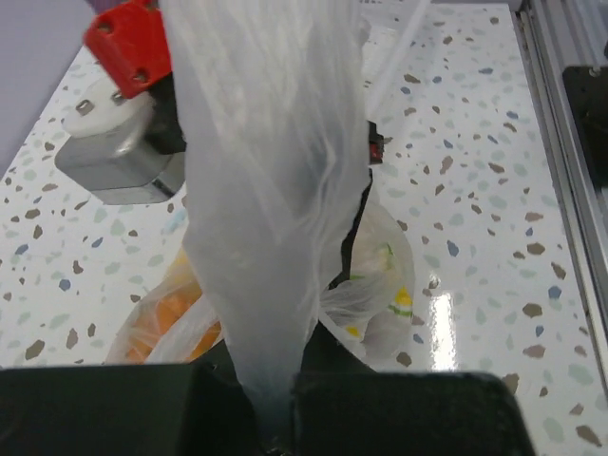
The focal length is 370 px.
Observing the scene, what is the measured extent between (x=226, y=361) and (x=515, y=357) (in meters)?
0.358

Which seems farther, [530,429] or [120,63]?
[530,429]

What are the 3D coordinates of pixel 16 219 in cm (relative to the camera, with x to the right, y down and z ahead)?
(-36.7, -1.4, 45.7)

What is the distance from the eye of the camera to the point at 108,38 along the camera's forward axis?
9.3cm

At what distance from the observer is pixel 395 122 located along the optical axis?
0.497 m

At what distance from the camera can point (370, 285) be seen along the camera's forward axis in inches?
9.67

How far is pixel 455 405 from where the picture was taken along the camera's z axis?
3.2cm

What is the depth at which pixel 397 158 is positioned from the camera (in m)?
0.469

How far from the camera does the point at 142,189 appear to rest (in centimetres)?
11.5

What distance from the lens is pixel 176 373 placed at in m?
0.034

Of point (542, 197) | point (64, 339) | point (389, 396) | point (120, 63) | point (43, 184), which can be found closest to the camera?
point (389, 396)

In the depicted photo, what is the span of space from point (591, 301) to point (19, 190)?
2.245 feet

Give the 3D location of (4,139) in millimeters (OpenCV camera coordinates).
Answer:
(-419, -126, 502)

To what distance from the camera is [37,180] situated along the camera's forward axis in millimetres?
485

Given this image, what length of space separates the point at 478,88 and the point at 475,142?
0.100m

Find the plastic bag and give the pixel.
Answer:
(271, 190)

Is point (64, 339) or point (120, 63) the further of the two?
point (64, 339)

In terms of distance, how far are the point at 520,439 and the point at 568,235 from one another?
461mm
